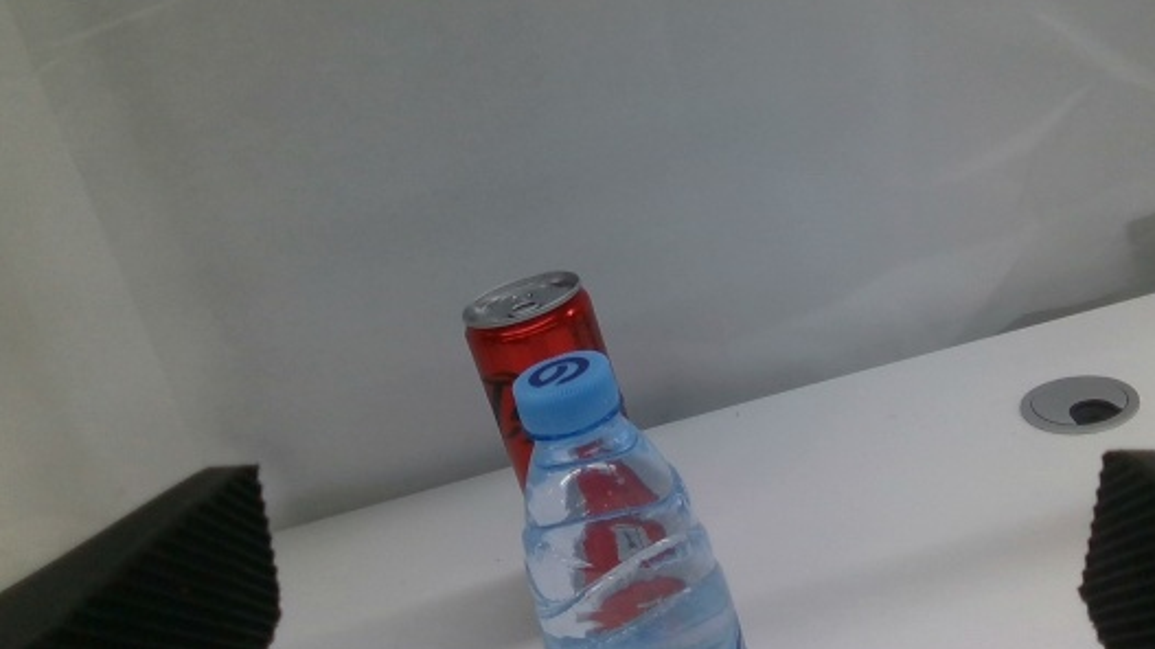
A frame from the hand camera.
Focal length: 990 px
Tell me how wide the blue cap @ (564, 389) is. Approximately 3.0cm
